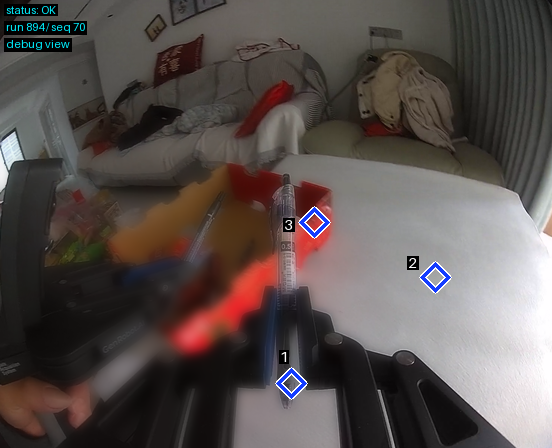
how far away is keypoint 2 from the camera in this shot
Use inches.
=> 11.0
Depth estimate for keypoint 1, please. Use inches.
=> 3.6
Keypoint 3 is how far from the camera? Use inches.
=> 12.3
